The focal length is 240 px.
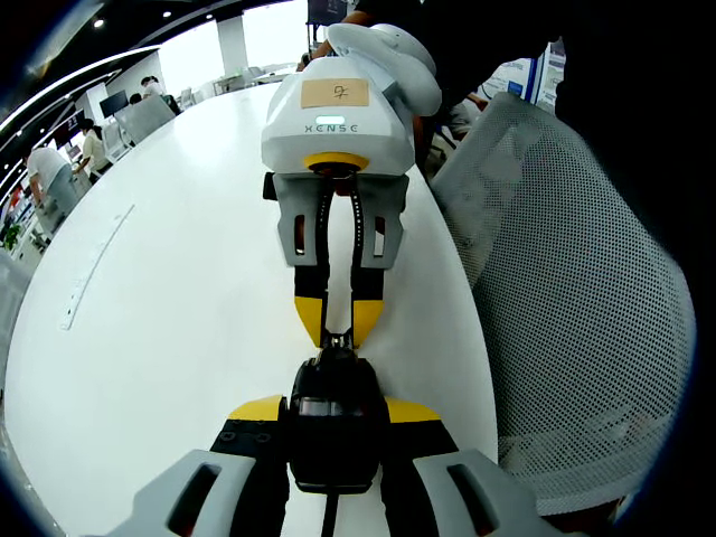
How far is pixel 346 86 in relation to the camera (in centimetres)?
6.7

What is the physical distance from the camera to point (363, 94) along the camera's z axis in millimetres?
68

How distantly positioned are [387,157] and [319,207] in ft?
0.25

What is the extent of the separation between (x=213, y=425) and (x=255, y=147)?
20.42 inches

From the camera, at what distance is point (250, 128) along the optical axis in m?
0.53

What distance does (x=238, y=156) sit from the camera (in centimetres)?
41.5

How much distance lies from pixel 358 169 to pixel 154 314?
265 mm

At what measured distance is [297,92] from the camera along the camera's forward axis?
69 millimetres

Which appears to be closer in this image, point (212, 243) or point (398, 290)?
point (398, 290)

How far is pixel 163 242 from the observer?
0.28m

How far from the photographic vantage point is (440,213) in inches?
11.74

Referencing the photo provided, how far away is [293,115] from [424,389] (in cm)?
20.1

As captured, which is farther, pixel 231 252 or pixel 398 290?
pixel 231 252

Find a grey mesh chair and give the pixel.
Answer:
(571,301)

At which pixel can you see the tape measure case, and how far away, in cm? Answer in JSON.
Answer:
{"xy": [333, 426], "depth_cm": 8.8}

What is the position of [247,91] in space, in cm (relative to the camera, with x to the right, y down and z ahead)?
(-64.2, -129.2, 109.3)

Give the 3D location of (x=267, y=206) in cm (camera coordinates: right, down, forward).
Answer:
(-10.6, -10.9, 30.5)

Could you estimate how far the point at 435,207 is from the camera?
0.30m
